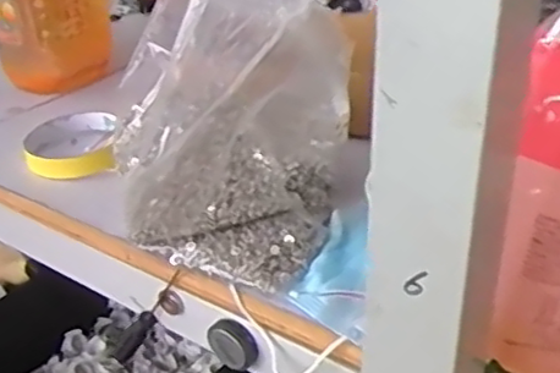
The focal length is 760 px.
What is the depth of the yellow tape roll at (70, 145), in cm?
60.2
